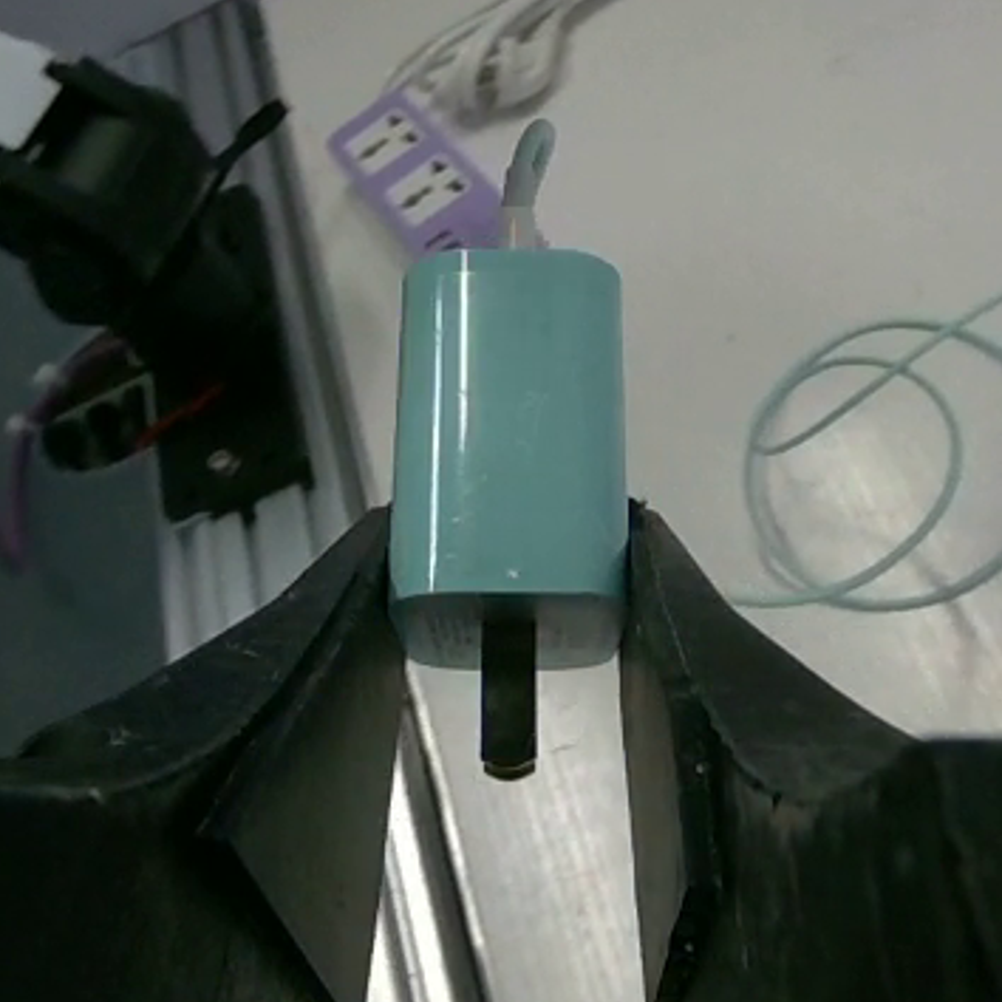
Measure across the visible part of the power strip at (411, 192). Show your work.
Real size ≈ 5.1 cm
Opposite edges: (383, 219), (460, 148)
Apparent size = sqrt((460 - 383)^2 + (219 - 148)^2) = 105 px
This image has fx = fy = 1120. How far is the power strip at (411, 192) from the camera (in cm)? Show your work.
Distance = focal length * real size / apparent size = 1120 * 5.1 / 105 = 54.4 cm
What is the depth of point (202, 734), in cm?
7.5
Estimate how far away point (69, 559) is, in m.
0.515
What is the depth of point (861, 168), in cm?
49.0
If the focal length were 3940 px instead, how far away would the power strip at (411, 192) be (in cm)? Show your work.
Distance = focal length * real size / apparent size = 3940 * 5.1 / 105 = 191.4 cm
